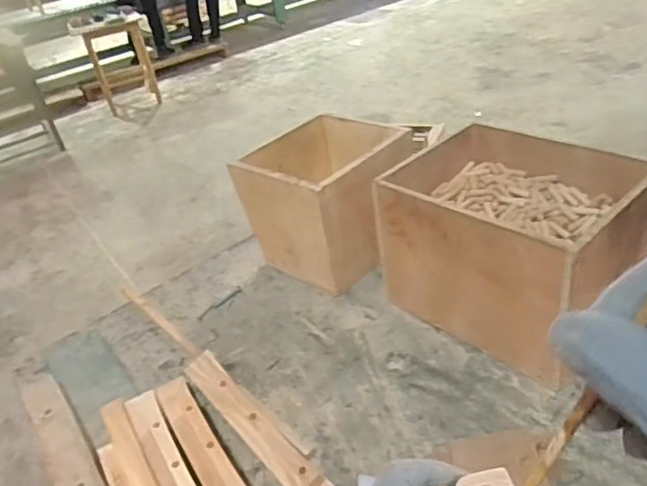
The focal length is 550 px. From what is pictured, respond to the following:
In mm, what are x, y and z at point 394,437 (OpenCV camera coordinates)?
(95, 260, 741)

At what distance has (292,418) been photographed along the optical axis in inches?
31.47

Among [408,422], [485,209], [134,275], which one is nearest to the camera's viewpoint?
[408,422]

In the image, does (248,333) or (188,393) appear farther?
(248,333)

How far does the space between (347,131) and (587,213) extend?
0.478 meters

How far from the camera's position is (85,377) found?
3.066 feet

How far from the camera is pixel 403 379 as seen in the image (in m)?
0.827

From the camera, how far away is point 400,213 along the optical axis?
2.727ft

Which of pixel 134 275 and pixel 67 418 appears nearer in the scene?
pixel 67 418

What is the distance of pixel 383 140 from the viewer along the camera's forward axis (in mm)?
1029

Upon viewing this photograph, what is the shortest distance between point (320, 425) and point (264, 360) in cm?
16.4

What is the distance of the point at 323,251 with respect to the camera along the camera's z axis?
0.949 m

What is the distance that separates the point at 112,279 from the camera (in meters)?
2.657

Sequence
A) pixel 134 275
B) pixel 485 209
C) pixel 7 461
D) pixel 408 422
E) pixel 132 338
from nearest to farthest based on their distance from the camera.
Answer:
pixel 408 422, pixel 485 209, pixel 132 338, pixel 7 461, pixel 134 275

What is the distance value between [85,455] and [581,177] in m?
0.822

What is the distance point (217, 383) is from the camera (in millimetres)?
797

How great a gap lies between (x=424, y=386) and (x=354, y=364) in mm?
119

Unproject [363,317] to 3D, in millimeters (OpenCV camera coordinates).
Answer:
(68, 128, 954)

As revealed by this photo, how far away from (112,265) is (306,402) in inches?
86.26

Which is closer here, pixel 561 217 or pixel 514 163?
pixel 561 217

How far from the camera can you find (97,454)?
0.757 metres

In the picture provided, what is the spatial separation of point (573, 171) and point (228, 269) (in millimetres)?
673

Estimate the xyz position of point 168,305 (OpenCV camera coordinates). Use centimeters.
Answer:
(-30.0, 12.1, 107.4)
